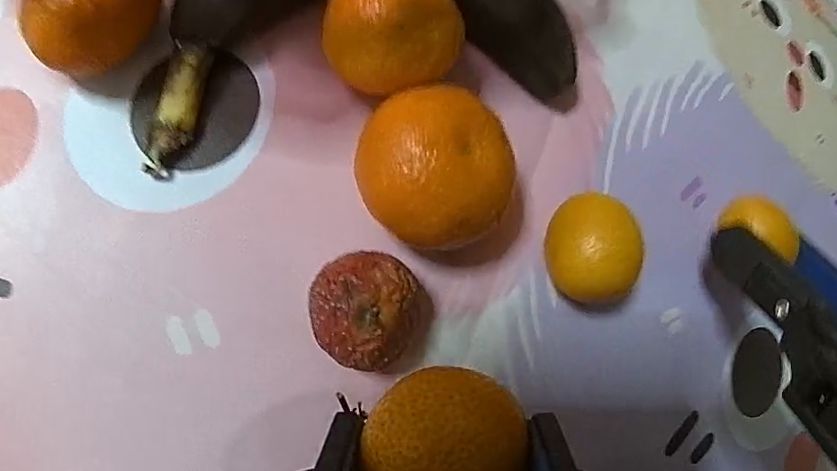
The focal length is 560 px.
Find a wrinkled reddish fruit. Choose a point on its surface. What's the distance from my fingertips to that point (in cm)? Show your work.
Where the fingertips would meet: at (436, 436), depth ≈ 13.1 cm
Wrinkled reddish fruit: at (368, 309), depth ≈ 14.1 cm
Ahead = object depth - fingertip depth = 14.1 - 13.1 = 1.0 cm
Right of the fingertips ≈ -1.7 cm
Down from the fingertips ≈ -3.0 cm
Total distance = √(ahead² + right² + down²) = √(1.0² + (-1.7)² + (-3.0)²) = 3.6 cm
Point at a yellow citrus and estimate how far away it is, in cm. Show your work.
Pixel: (595, 249)
Edges: (574, 304), (612, 197)
Apparent size = √((612 - 574)² + (304 - 197)²) = 114 px
Actual size ≈ 3.6 cm
Distance from the camera = focal length · actual size / apparent size = 560 · 3.6 / 114 = 17.7 cm
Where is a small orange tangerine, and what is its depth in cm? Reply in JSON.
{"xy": [442, 466], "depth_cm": 10.0}
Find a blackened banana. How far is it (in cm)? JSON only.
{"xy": [512, 14], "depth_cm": 16.0}
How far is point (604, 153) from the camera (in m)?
0.195
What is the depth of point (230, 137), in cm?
15.5
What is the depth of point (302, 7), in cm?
16.1
